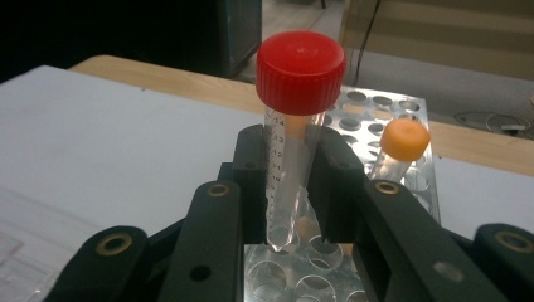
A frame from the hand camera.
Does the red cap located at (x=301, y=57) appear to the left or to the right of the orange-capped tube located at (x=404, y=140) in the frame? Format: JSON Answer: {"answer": "left"}
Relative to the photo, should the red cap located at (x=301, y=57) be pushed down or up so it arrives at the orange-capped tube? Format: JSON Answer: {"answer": "down"}
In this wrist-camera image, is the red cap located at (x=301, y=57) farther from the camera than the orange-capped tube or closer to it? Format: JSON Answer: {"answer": "closer"}
